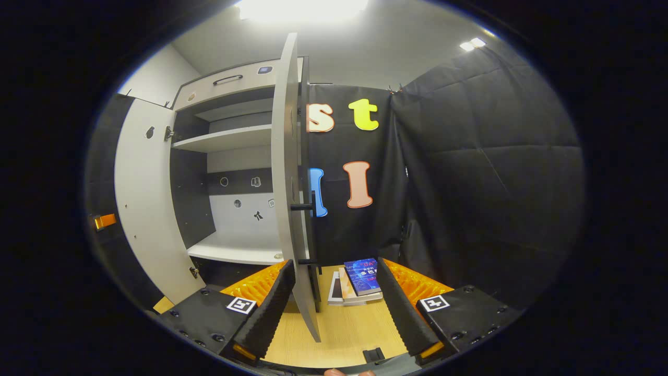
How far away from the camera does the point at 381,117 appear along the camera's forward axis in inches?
40.22

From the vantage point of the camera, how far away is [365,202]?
3.316 feet

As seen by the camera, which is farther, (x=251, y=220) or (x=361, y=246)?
(x=361, y=246)

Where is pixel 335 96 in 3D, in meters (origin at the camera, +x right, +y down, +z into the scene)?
(-0.001, -0.713, 0.955)

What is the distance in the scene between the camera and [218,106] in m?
0.450

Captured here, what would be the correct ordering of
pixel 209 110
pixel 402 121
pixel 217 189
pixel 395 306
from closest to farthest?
pixel 395 306, pixel 209 110, pixel 217 189, pixel 402 121

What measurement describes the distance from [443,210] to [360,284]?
569 mm

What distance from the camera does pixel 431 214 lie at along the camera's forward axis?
81.5 cm

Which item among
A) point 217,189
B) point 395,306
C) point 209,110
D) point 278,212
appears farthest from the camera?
point 217,189

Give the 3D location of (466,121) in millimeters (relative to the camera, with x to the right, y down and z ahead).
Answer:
(564, -346, 505)

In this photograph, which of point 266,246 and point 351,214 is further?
point 351,214

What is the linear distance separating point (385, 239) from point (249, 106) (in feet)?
3.677

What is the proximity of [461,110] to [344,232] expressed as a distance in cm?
98.1

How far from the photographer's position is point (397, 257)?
1.055 metres

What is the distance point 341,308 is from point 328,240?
0.480m

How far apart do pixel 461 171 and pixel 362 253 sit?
0.804 m

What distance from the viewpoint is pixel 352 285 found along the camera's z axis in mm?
617

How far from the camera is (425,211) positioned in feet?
2.821

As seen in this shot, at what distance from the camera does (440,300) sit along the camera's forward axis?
0.196 ft

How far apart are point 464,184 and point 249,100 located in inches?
37.11

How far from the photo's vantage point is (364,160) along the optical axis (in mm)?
998

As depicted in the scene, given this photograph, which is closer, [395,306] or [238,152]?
[395,306]

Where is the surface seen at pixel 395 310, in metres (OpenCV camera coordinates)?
(0.039, 0.087, 0.080)
